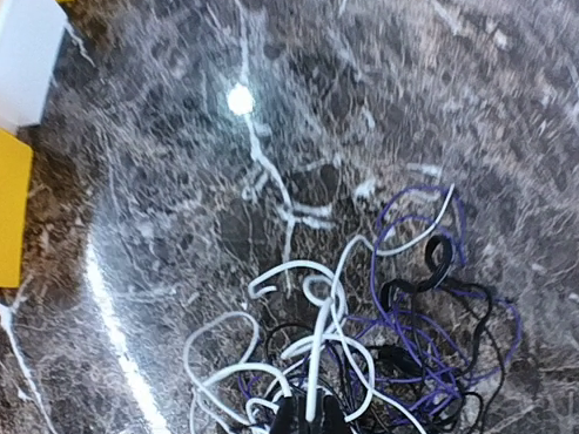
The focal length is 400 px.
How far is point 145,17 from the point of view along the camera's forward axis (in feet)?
0.89

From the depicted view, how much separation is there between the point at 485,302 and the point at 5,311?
326 millimetres

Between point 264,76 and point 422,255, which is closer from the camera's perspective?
point 422,255

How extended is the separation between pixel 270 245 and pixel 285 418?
15.8 centimetres

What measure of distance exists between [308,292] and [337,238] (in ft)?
0.12

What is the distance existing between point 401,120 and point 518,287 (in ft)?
0.43

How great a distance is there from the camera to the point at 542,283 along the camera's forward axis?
8.80 inches

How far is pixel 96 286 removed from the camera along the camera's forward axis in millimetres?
237

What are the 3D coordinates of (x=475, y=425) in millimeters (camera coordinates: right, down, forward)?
(114, 131, 210)

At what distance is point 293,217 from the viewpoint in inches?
9.40

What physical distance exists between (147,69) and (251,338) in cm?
19.6

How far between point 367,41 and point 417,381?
225 mm

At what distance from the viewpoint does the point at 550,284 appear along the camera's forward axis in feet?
0.73

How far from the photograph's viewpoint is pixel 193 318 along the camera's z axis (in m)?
0.23

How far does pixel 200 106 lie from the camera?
0.26 m

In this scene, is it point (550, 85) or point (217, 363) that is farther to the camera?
point (550, 85)

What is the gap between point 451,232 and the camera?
23.3cm

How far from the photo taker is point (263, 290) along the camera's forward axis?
0.23m

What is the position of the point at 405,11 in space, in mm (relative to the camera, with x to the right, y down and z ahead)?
(85, -152, 263)

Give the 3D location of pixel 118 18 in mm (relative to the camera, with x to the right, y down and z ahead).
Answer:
(-138, -156, 274)
